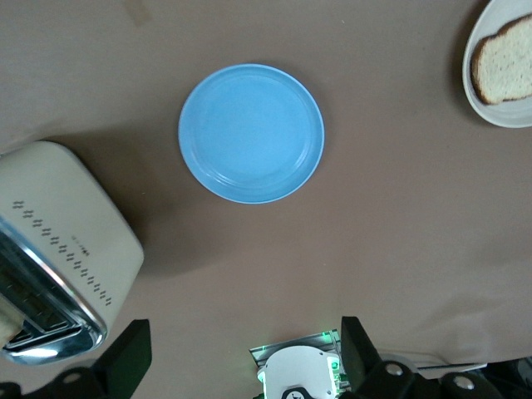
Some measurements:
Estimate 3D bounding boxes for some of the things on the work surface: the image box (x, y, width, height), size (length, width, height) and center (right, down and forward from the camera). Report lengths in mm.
- blue plate: [179, 64, 145, 140], [193, 193, 19], [-19, -86, 457] mm

